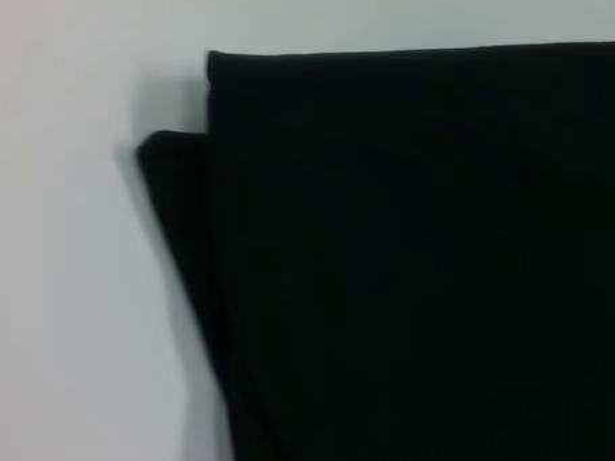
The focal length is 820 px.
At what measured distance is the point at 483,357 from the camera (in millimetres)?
250

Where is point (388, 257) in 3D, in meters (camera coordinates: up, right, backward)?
(-0.009, 0.026, -0.259)

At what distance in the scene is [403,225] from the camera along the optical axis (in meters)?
0.269

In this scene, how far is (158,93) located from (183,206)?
45 mm

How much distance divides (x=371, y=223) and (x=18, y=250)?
4.18 inches

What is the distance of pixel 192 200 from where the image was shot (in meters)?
0.253

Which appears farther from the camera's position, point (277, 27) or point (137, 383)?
point (277, 27)

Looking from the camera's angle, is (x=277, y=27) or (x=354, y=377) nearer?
(x=354, y=377)

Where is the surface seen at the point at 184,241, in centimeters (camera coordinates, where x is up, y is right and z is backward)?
(-0.3, -3.6, -24.4)

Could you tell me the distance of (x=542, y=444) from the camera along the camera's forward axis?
240mm

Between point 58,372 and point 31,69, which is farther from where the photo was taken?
point 31,69

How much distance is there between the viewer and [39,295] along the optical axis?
0.728 feet

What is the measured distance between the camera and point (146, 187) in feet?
0.824

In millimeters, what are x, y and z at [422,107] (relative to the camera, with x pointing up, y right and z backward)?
(45, 42, -300)

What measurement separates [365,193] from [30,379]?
119mm

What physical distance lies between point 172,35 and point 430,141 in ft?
0.320

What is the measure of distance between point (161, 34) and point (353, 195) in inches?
3.49

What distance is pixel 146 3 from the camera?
0.970ft

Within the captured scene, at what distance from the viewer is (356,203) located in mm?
267

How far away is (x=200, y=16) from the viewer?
0.299 m

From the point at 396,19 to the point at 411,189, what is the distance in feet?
0.283
